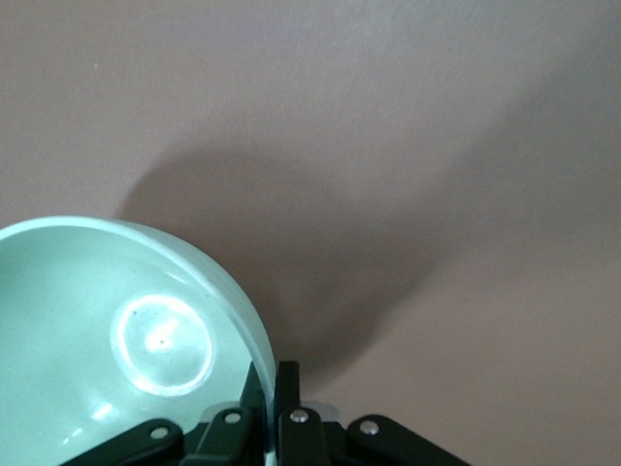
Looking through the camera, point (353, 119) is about 18.4 cm away.
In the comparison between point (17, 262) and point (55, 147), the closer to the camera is point (17, 262).
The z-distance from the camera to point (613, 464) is 21.0 cm.
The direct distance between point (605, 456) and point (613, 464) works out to 0.6 cm.
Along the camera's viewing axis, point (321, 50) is 17.8 cm out.
